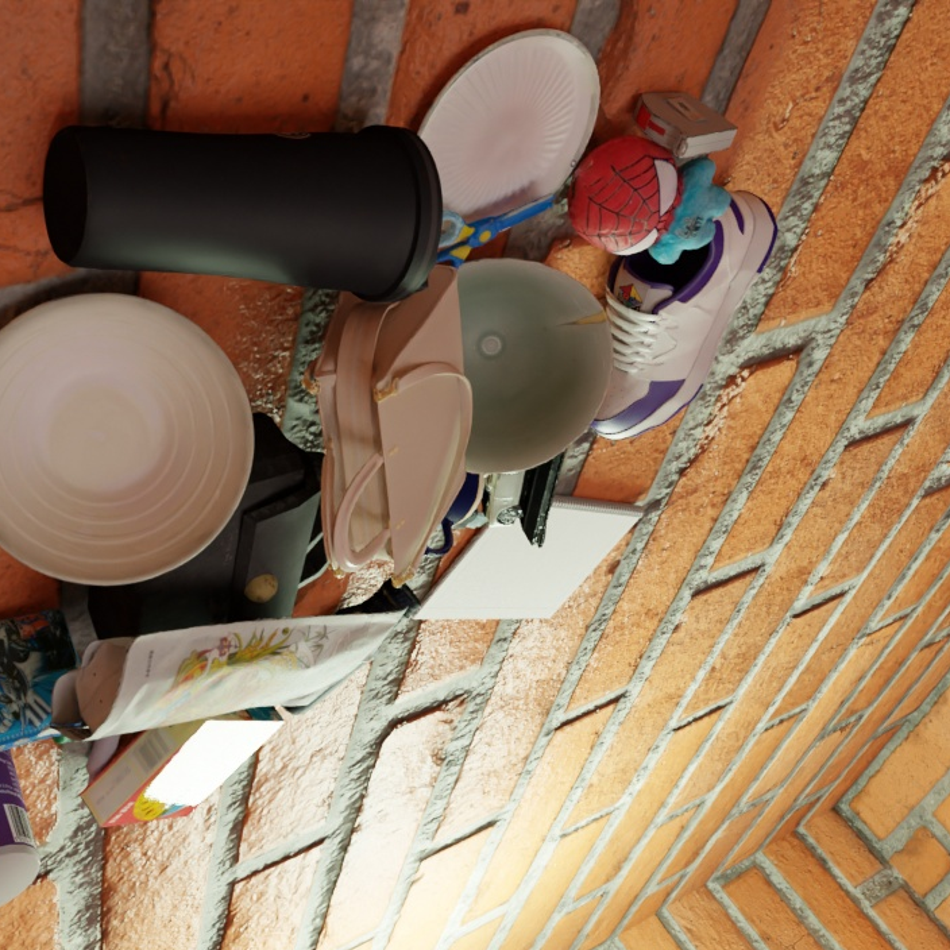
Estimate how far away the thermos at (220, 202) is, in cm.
70.8
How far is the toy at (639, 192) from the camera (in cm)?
92.3
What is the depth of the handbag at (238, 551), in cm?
92.2
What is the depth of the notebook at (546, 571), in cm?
131.1
